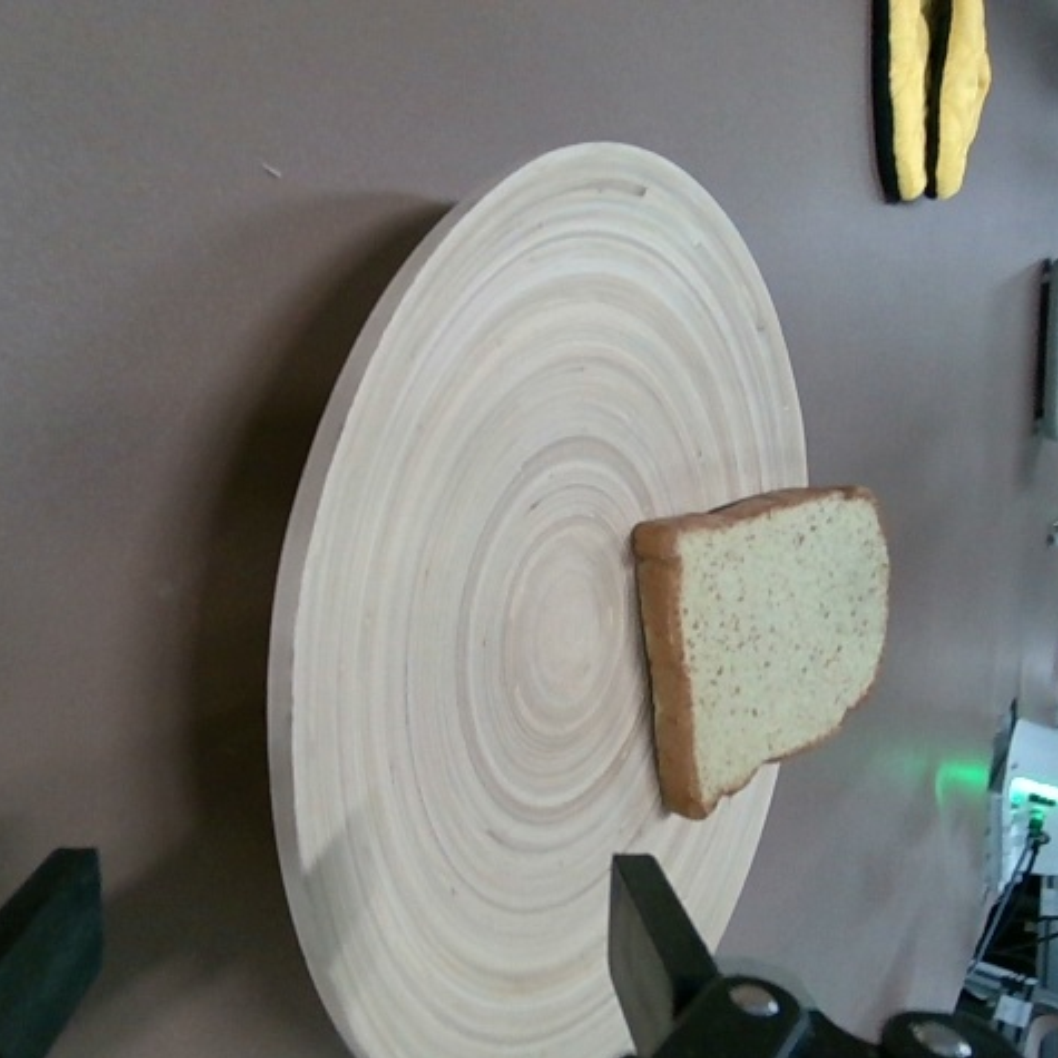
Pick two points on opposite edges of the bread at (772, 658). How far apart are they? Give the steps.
Actual size ~ 10.6 cm
Edge pixels: (754, 498), (783, 755)
Size in the image = sqrt((783 - 754)**2 + (755 - 498)**2) = 259 px
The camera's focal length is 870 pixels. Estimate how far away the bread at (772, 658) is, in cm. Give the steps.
Depth = focal length * actual size / size in the image = 870 * 10.6 / 259 = 35.6 cm
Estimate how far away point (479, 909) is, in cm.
25.7
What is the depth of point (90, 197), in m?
0.17
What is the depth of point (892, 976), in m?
0.74
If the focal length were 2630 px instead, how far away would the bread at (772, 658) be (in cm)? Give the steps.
Depth = focal length * actual size / size in the image = 2630 * 10.6 / 259 = 107.6 cm
